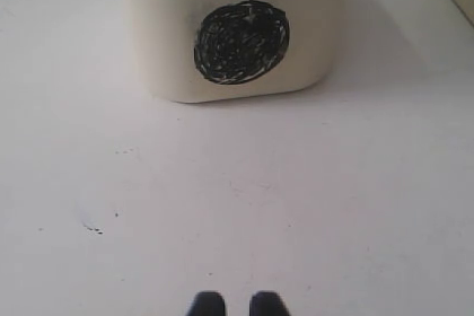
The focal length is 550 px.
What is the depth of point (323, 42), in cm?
39.6
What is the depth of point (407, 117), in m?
0.404
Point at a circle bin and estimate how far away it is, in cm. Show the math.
Location: (235, 17)
Opposite edges: (128, 20), (342, 20)
Size in pixels = 342 - 128 = 214 px
Actual size ~ 14.9 cm
Distance = focal length * actual size / size in pixels = 550 * 14.9 / 214 = 38.3 cm
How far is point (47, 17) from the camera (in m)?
0.526
